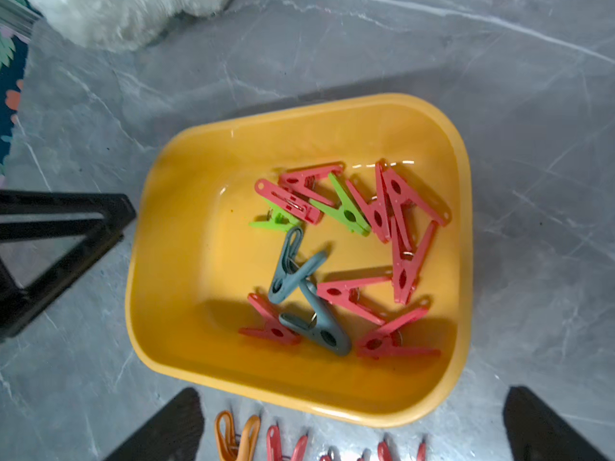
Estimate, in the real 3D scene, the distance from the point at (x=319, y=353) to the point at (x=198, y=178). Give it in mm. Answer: 168 mm
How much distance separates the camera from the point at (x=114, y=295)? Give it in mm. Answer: 379 mm
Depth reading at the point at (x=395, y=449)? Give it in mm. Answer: 211 mm
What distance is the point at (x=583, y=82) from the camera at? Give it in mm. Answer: 181 mm
